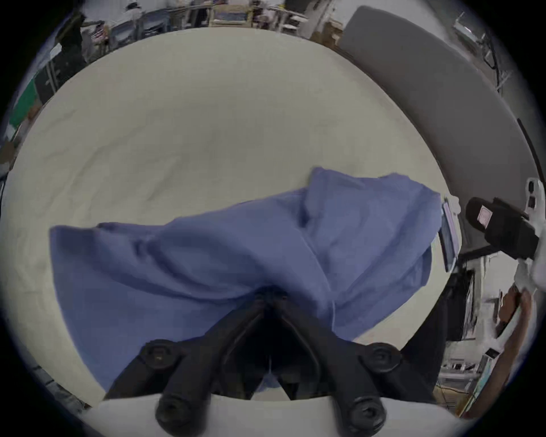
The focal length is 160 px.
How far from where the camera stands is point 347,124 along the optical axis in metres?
0.238

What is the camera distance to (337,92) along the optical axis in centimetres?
27.9

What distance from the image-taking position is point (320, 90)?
10.16 inches

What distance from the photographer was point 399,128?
13.02 inches

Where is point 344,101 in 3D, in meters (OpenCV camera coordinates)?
(0.154, -0.256, 0.269)

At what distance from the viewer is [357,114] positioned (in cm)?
26.5

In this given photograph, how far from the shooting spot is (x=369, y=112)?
0.293 m

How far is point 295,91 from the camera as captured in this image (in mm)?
233

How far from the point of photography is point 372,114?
294mm

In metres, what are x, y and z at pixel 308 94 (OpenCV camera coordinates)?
(0.065, -0.232, 0.238)

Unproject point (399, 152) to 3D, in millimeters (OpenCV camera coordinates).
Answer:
(277, -146, 266)

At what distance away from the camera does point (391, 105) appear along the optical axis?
40.6 cm
